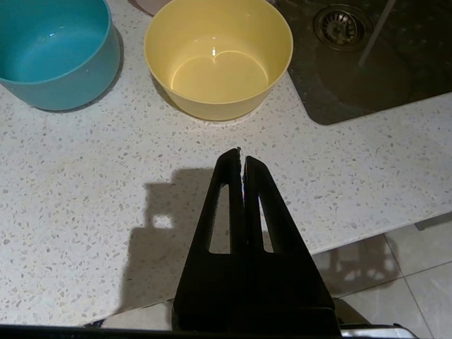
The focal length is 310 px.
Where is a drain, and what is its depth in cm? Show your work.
Pixel: (342, 24)
Endpoints: (315, 16), (368, 39)
Size in pixels = sqrt((368 - 315)**2 + (39 - 16)**2) = 58 px
Actual size ~ 6.0 cm
Depth = focal length * actual size / size in pixels = 310 * 6.0 / 58 = 32.1 cm
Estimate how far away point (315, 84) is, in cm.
29.9
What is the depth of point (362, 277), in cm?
92.9
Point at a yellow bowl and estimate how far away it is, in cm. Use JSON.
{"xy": [219, 41], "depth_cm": 31.1}
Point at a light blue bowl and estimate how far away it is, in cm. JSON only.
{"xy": [44, 42], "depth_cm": 31.2}
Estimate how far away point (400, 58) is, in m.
0.306
